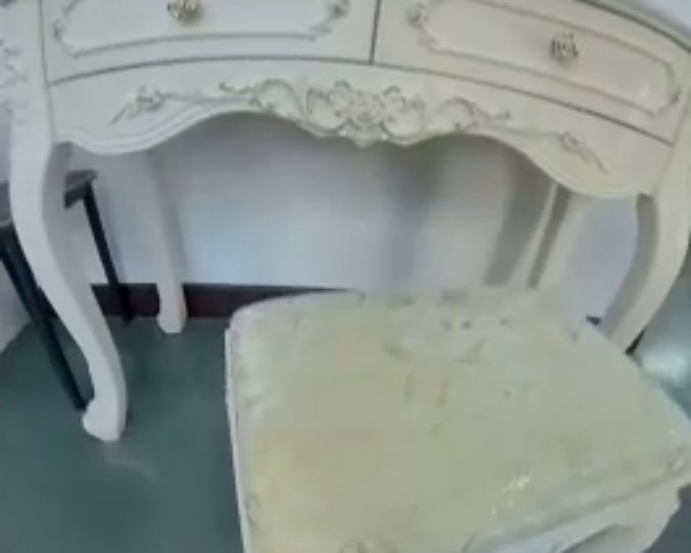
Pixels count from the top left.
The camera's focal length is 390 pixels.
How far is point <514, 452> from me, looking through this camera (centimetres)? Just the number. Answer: 20.9
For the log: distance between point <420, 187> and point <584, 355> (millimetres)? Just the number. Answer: 697
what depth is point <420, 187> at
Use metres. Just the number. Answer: 0.943
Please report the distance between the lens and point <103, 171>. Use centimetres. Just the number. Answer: 92.4
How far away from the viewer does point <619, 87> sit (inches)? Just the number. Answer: 16.5
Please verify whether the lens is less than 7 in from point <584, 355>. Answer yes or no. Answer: no
